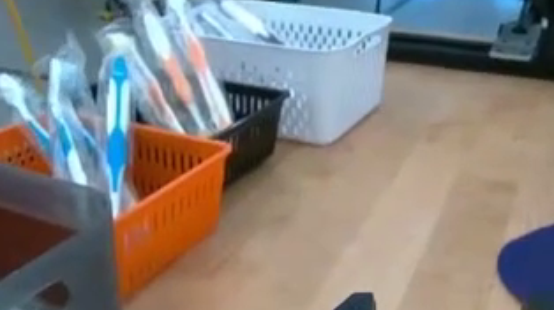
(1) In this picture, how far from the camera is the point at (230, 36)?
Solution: 23.5 in
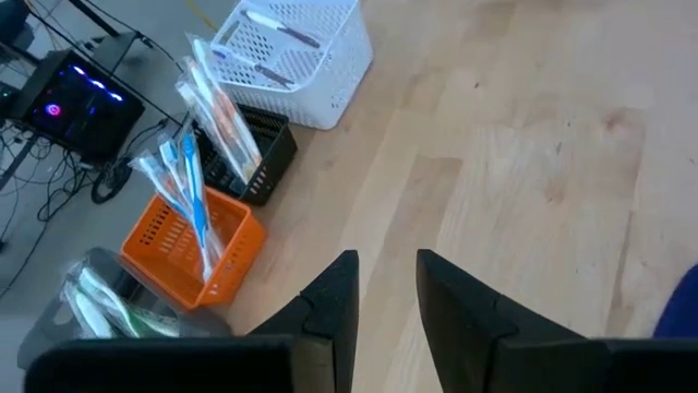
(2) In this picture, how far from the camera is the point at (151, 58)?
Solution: 99.9 in
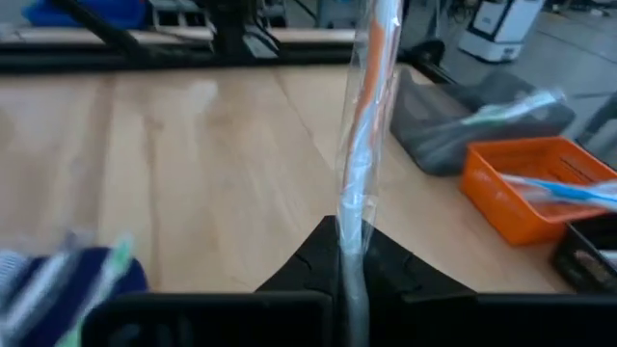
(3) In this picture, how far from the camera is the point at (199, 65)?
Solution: 19.8 in
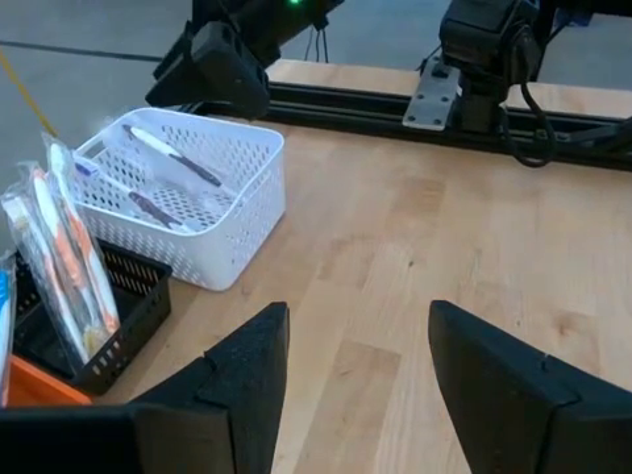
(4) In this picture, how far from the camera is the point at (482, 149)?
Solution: 19.5 in
